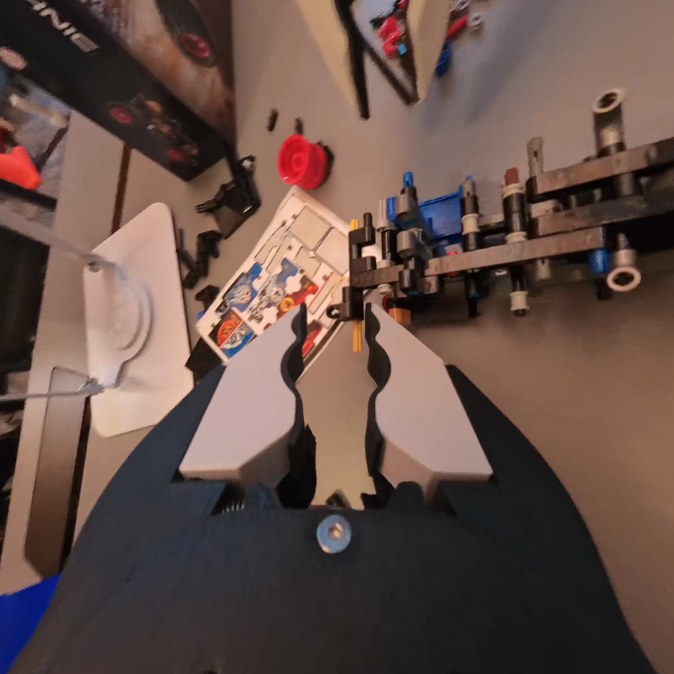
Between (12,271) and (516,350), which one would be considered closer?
(516,350)

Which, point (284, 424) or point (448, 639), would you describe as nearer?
point (448, 639)

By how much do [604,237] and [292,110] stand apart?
9.52 inches

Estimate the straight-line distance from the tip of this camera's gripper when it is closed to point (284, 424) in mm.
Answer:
88

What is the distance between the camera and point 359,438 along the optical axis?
18.5 centimetres

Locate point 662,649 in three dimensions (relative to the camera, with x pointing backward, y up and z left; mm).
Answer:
(-119, -131, -136)

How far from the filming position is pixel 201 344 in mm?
249

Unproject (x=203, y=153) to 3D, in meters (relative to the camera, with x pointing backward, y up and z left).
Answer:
(-0.255, 0.165, 0.120)

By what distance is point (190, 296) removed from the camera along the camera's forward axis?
0.882 feet

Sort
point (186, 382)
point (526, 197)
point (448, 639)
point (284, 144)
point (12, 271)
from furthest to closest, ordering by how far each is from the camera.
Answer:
1. point (12, 271)
2. point (186, 382)
3. point (284, 144)
4. point (526, 197)
5. point (448, 639)

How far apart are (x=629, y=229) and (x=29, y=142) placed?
155.31 inches

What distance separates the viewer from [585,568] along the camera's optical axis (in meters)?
0.048

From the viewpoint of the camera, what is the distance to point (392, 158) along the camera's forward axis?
0.191 m

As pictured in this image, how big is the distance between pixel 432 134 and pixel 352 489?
0.234 meters

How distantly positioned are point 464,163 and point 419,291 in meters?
0.103

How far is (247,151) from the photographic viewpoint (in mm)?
251

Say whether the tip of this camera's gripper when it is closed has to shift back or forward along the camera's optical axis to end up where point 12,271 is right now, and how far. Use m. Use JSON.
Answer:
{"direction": "forward", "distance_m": 0.792}

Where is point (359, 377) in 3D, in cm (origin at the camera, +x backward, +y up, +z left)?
(-18.8, -2.7, -1.5)

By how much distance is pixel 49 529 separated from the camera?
345mm

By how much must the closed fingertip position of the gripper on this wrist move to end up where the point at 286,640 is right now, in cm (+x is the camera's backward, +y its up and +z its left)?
(11.3, -5.7, 0.7)

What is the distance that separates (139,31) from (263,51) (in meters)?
0.108

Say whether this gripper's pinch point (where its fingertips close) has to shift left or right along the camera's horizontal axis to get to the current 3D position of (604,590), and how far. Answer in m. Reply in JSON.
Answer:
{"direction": "right", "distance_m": 0.043}

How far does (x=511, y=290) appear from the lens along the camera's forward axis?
6.07 inches

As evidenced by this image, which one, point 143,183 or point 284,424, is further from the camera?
point 143,183

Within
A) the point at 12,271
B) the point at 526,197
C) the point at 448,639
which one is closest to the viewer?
the point at 448,639

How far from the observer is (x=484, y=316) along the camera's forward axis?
0.159 m

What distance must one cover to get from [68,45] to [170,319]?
0.189 meters
